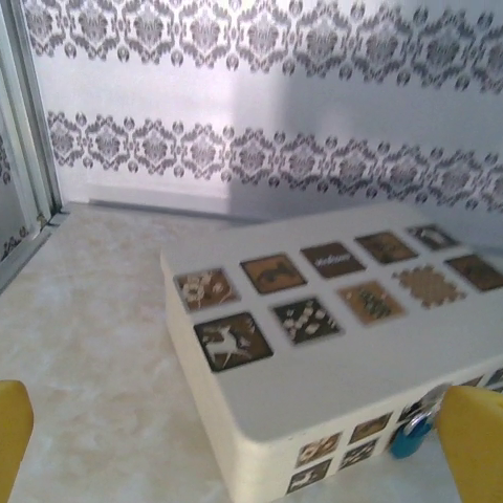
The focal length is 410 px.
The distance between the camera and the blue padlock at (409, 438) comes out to 26.3 cm.
